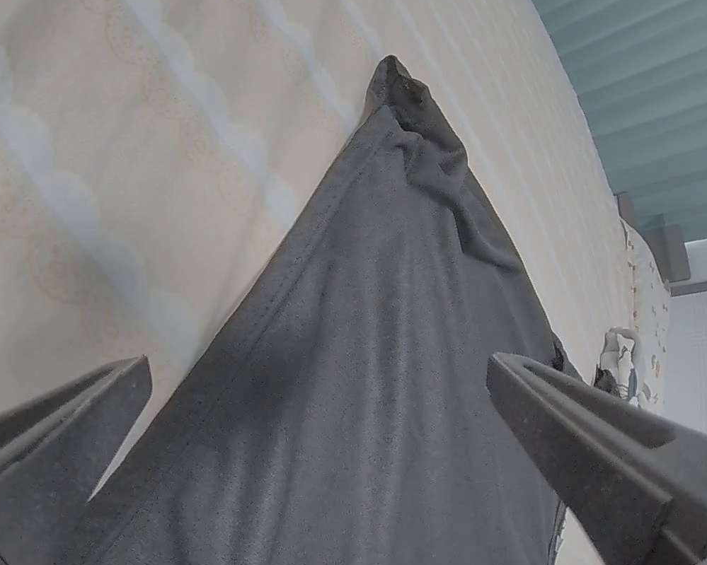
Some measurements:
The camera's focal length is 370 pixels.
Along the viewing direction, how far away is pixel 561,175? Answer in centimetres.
60.5 centimetres.

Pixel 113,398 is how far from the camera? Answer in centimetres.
7.9 centimetres.

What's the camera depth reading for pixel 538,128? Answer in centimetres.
53.1 centimetres.

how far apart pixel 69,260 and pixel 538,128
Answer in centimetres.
63.1 centimetres.

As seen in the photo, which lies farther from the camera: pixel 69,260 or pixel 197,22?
Pixel 197,22.

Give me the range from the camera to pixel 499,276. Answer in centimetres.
33.4 centimetres.

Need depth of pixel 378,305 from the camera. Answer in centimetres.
21.2 centimetres.

